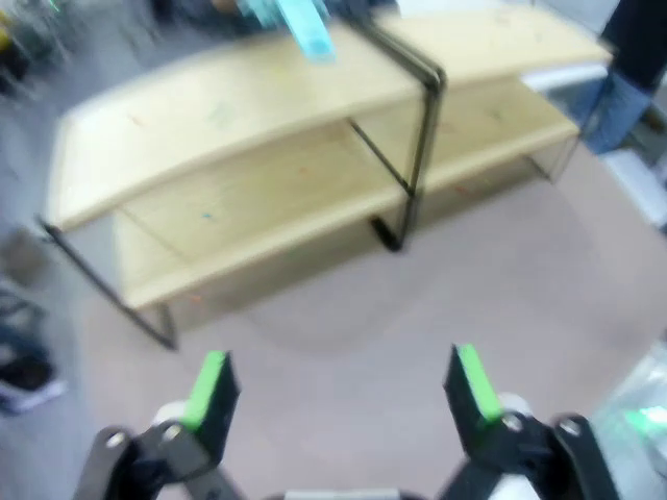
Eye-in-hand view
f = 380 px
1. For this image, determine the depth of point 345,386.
53 cm
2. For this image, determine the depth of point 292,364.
55 cm
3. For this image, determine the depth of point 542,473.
8 cm
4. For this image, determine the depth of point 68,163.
32 cm
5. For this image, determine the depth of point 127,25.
300 cm
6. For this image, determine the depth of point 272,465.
48 cm
